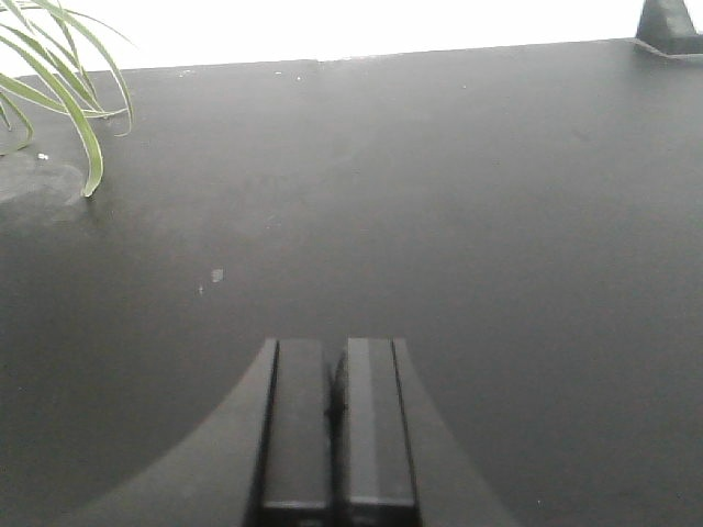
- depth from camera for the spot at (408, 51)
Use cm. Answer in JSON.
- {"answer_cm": 79.1}
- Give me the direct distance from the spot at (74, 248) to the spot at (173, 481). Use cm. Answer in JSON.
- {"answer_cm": 39.4}
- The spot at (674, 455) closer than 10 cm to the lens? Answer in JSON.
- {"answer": false}
